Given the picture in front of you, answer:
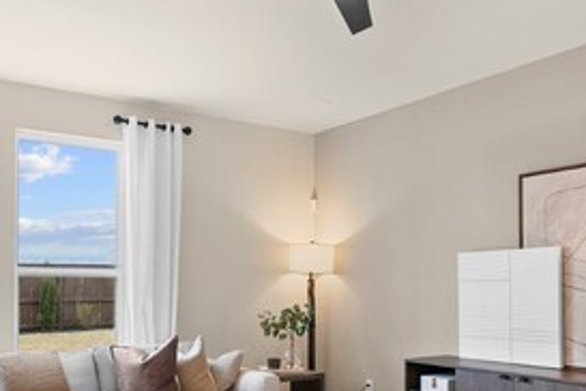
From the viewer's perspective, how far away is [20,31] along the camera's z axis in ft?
11.9

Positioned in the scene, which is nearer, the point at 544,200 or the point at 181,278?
the point at 544,200

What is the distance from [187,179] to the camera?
528 cm

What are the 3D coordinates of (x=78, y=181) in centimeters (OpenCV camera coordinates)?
(-174, -10, 482)

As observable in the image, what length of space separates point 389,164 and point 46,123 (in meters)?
2.80

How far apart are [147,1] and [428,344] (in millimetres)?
3192

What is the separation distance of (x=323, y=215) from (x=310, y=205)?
17cm

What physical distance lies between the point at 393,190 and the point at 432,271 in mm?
800

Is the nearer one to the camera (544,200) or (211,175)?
(544,200)

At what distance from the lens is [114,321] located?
477 centimetres

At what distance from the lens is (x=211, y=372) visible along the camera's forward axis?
427 centimetres

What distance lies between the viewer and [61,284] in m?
4.60

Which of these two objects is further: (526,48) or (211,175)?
(211,175)

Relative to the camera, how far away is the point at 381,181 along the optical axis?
17.7 ft

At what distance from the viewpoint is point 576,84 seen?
4.13m

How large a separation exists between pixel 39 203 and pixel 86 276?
0.68 meters

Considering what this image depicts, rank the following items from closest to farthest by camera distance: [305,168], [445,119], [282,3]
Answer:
[282,3]
[445,119]
[305,168]

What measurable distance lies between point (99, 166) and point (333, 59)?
2.07m

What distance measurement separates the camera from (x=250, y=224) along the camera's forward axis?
5.60 m

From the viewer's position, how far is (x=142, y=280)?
475cm

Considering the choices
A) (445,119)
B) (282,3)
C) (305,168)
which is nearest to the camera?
(282,3)

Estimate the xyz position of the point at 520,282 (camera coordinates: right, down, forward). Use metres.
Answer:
(1.50, 0.60, 4.13)

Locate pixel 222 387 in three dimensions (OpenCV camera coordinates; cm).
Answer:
(-53, 143, 429)
